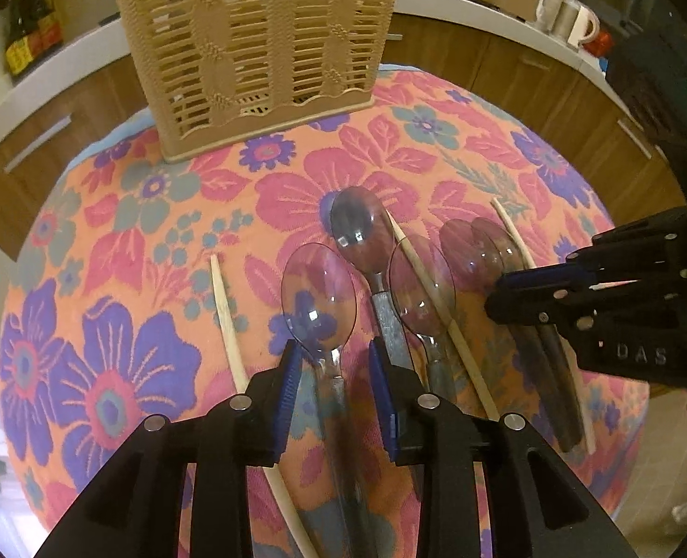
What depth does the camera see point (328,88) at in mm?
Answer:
186 mm
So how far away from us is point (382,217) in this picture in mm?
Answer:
159 mm
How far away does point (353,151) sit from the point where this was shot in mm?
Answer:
191 mm
